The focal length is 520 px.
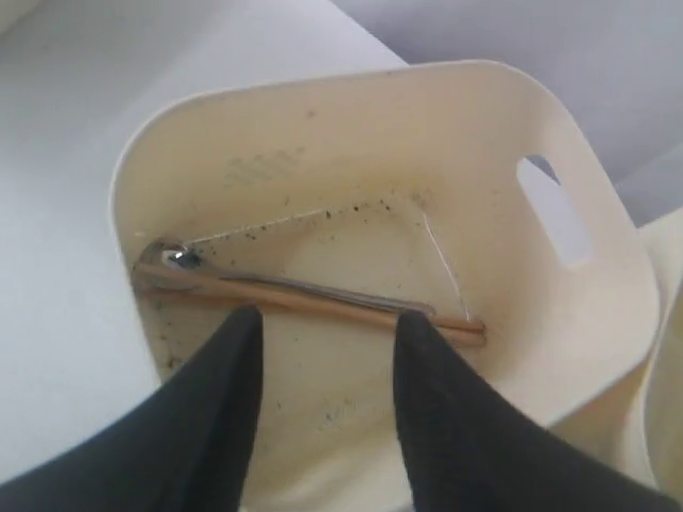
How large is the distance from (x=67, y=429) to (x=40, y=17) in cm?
29.9

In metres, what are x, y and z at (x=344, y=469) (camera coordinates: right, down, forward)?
(0.002, 0.144, 0.325)

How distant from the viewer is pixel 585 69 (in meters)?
0.47

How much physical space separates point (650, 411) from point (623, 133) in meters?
0.32

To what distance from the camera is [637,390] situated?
27.4 centimetres

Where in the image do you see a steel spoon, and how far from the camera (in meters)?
(183, 256), 0.341 meters

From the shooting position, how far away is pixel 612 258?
0.30m

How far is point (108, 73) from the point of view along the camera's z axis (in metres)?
0.40

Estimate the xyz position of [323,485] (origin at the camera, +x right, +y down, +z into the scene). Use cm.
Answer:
(-1.0, 15.0, 31.8)

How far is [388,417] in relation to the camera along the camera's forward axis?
13.85 inches

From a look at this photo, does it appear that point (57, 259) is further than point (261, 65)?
No

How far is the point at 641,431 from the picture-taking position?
261mm

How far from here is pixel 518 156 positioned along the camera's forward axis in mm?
339

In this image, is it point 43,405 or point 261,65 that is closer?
point 43,405

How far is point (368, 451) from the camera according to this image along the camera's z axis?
0.33m

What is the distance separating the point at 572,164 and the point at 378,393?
0.626ft

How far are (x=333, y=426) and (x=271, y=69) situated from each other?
11.63 inches
